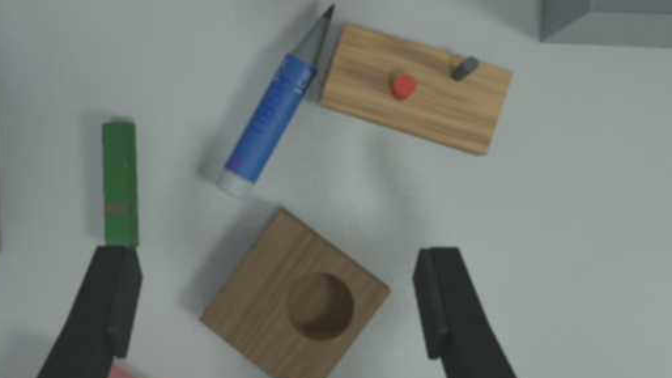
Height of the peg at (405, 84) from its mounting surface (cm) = 2.1
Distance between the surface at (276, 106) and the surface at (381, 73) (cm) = 4.7
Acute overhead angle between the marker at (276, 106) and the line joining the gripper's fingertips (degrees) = 61
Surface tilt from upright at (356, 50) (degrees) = 90
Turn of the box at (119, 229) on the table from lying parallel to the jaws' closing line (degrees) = 88
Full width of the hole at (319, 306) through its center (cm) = 3.0
